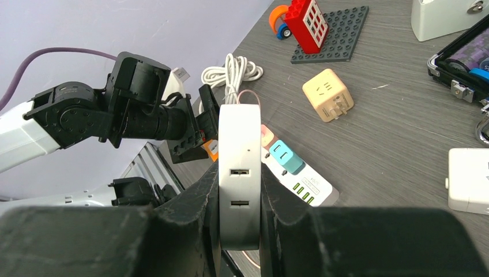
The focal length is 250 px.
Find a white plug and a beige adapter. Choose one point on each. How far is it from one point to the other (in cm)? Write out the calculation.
White plug: at (467, 180), depth ≈ 24.2 cm
Beige adapter: at (324, 89), depth ≈ 39.2 cm
Difference across the image ≈ 15.1 cm
Depth difference = 39.2 − 24.2 = 15.0 cm
Straight-line distance = √(difference across the image² + depth difference²) = √(15.1² + 15.0²) = 21.3 cm
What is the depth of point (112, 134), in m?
0.336
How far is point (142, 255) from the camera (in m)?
0.036
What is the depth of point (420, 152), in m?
0.327
